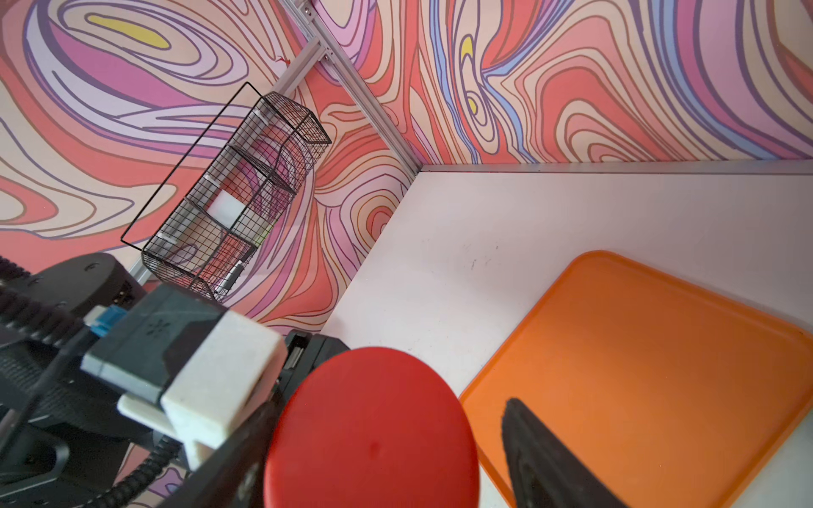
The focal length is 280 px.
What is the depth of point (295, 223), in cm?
70.9
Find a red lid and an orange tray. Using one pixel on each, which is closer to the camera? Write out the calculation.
Red lid: at (374, 441), depth ≈ 7.9 cm
Orange tray: at (665, 378), depth ≈ 30.3 cm
Depths: 7.9 < 30.3
Closer: red lid
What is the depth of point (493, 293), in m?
0.483
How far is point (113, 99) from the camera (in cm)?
48.2
